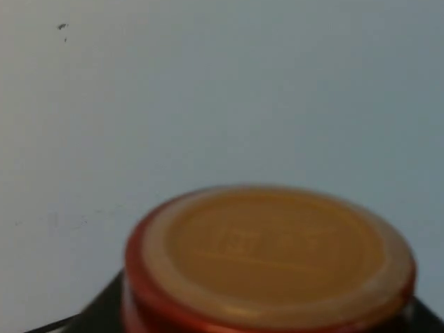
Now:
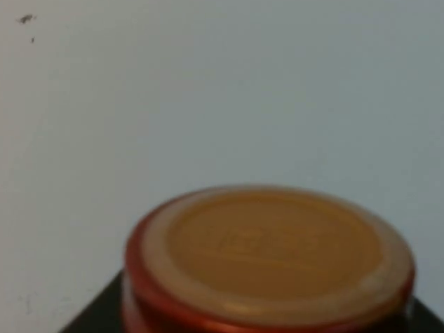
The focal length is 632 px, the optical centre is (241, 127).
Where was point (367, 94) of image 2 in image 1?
[299, 70]
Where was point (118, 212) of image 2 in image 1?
[119, 152]
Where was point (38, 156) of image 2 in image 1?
[65, 111]
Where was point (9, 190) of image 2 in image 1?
[45, 134]
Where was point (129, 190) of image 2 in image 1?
[126, 137]
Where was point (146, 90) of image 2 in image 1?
[139, 66]
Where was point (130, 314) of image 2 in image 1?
on the gripper
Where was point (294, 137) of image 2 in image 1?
[245, 101]
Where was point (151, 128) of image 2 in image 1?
[142, 93]
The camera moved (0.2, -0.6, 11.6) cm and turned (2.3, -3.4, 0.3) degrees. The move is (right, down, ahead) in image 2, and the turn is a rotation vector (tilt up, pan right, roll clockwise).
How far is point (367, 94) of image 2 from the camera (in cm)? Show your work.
In image 1: (299, 70)
Lens distortion: small
With the camera's turn undone = (299, 70) rotated by (-2.3, 3.4, -0.3) degrees = (337, 95)
Shift in x = 337 - 367 = -30 px
Pixels from centre = 337 - 241 = 96 px
Depth = (focal length × move right - pixels from centre × move ahead) / shift = (632 × 0.2 - 96 × 11.6) / (-30) = (126.4 - 1113.6) / (-30) = -987.2 / (-30) = 32.9 cm
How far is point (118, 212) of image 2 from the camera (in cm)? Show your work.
In image 1: (119, 152)
Lens distortion: small
With the camera's turn undone = (119, 152) rotated by (-2.3, 3.4, -0.3) degrees = (157, 178)
Shift in x = 157 - 118 = 39 px
Pixels from centre = 157 - 241 = -84 px
Depth = (focal length × move right - pixels from centre × move ahead) / shift = (632 × 0.2 - (-84) × 11.6) / 39 = (126.4 - (-974.4)) / 39 = 1100.8 / 39 = 28.2 cm
